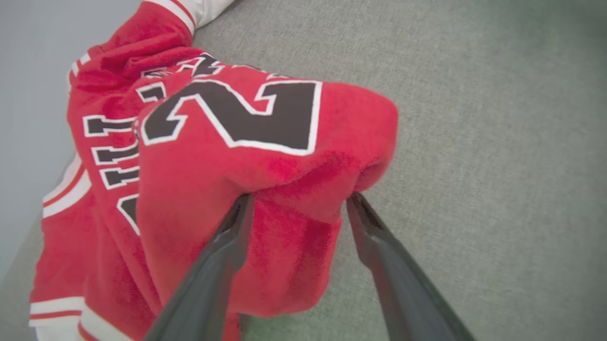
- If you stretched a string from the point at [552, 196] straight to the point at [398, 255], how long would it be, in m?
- approx. 0.171m
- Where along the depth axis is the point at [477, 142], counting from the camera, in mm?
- approx. 162mm
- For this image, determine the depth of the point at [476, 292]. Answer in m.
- approx. 0.135m
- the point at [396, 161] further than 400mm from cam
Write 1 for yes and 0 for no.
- 0
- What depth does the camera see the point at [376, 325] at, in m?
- approx. 0.130m
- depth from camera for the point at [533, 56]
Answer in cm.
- approx. 18.7cm
